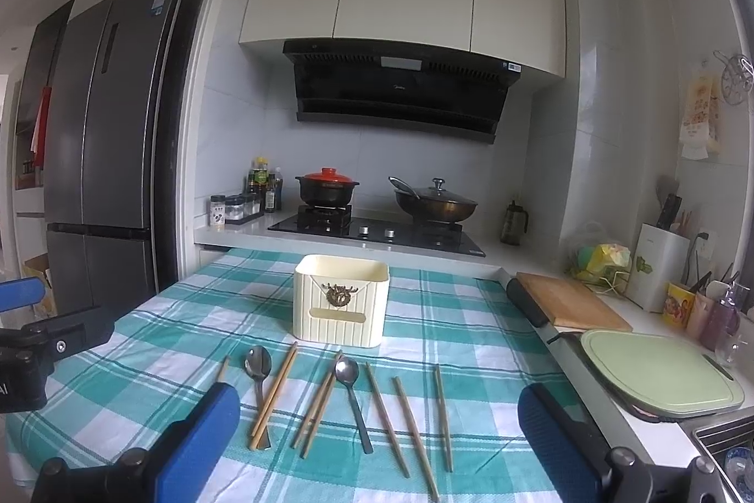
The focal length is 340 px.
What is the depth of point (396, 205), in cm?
154.6
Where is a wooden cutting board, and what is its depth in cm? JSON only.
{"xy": [567, 304], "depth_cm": 69.1}
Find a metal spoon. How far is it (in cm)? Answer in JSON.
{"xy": [344, 369], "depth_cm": 49.6}
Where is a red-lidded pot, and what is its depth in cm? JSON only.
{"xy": [326, 187], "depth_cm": 120.9}
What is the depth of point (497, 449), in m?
0.377
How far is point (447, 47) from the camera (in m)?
0.968
